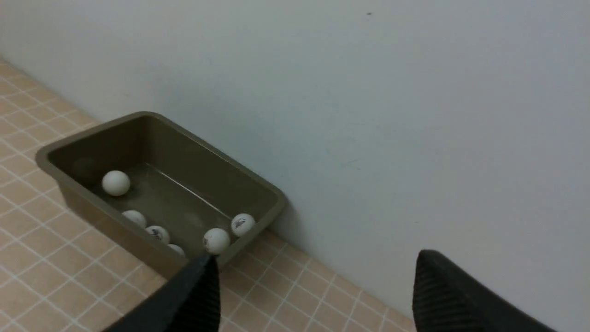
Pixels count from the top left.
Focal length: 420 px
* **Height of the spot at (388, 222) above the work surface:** 13.8 cm.
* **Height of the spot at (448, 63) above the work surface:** 37.9 cm.
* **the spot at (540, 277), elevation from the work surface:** 18.6 cm.
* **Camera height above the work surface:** 49.9 cm.
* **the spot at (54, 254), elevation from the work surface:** 0.0 cm.
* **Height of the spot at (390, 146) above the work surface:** 25.0 cm.
